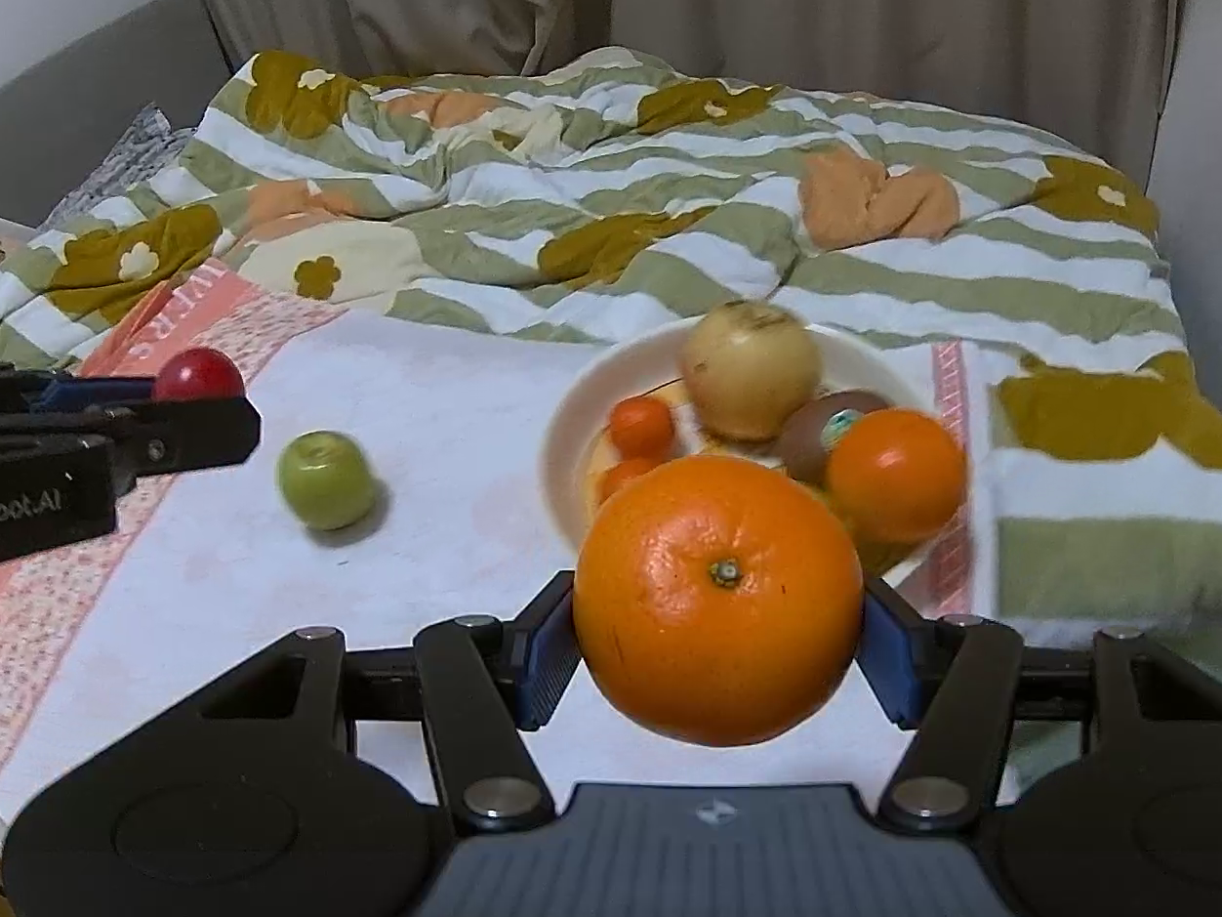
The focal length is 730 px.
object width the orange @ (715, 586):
0.049 m.
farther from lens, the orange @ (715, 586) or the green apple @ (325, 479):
The green apple.
